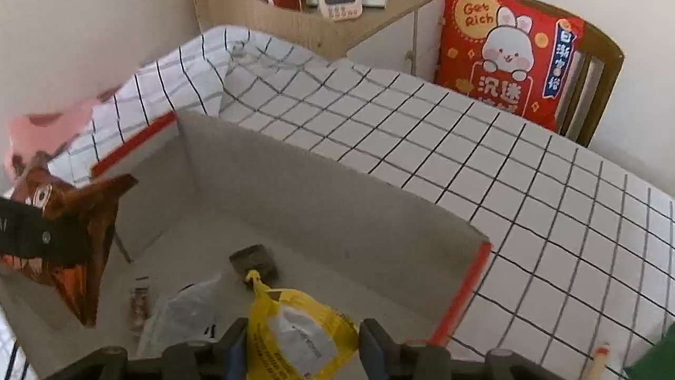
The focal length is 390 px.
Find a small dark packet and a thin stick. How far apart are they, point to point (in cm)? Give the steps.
Small dark packet: pixel (252, 257), depth ≈ 30.5 cm
Thin stick: pixel (595, 366), depth ≈ 23.1 cm
Difference across the image ≈ 27.8 cm
Depth difference = 30.5 − 23.1 = 7.4 cm
Total distance = √(difference across the image² + depth difference²) = √(27.8² + 7.4²) = 28.8 cm
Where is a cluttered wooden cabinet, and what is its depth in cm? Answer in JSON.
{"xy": [316, 29], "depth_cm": 54.9}
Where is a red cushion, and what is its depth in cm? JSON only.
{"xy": [505, 55], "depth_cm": 75.9}
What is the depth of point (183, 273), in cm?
32.9
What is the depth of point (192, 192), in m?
0.370
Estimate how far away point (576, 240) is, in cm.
31.4
